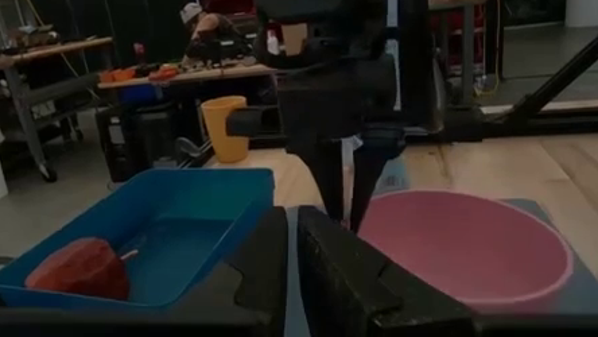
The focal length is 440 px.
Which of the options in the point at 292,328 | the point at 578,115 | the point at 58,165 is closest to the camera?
the point at 292,328

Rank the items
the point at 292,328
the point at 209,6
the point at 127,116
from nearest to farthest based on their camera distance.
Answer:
1. the point at 292,328
2. the point at 127,116
3. the point at 209,6

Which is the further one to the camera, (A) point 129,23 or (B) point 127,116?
(A) point 129,23

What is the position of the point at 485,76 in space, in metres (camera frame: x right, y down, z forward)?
(1.596, -0.798, 3.880)

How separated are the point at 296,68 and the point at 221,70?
2801 mm

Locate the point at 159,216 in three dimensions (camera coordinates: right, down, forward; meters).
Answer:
(-0.184, 0.063, 0.562)

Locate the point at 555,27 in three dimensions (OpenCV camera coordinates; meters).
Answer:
(2.834, -1.567, 5.035)

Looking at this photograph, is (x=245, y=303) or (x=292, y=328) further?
(x=292, y=328)

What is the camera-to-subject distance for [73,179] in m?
3.321

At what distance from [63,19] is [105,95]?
176.7 centimetres

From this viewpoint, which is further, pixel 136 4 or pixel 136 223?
pixel 136 4

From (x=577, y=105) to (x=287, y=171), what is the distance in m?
0.509

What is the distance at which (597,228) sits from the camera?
45.0 cm

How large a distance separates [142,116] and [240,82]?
2.457 ft

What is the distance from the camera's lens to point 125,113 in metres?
3.088

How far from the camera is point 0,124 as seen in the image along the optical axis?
3292 millimetres

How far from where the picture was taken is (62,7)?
4658 millimetres

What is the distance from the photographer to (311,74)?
0.258 metres

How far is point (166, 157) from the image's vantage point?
310.4 centimetres

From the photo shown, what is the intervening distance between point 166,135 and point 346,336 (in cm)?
309.4

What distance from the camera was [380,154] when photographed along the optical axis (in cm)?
29.2

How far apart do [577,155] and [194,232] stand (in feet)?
1.696

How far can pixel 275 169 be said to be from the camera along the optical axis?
2.278 feet
